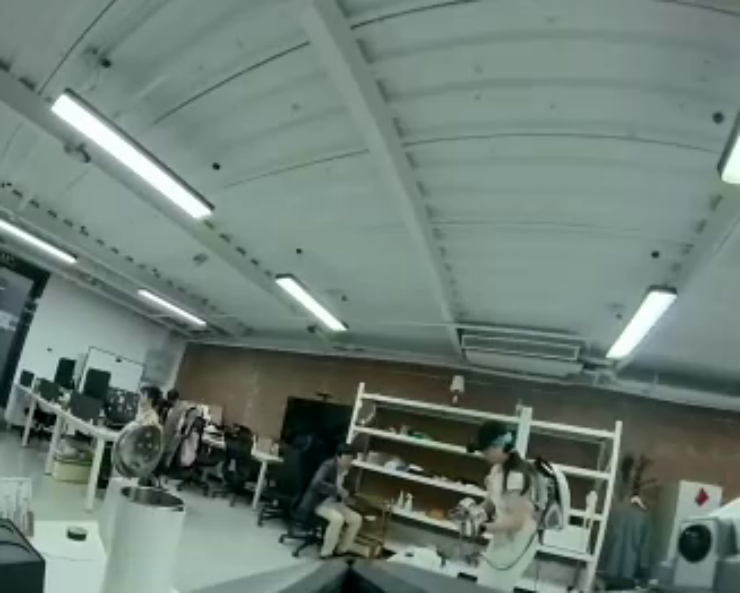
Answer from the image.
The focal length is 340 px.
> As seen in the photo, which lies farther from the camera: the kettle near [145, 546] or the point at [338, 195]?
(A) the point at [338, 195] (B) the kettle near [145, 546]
(A) the point at [338, 195]
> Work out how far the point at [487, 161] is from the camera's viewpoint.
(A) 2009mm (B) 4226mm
(A) 2009mm
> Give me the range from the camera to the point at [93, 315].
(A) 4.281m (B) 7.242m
(A) 4.281m
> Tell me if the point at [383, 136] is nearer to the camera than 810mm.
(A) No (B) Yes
(A) No
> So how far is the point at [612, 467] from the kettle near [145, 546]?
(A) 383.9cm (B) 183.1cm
(A) 383.9cm
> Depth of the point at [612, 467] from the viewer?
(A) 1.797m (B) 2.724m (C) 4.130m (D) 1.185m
(B) 2.724m
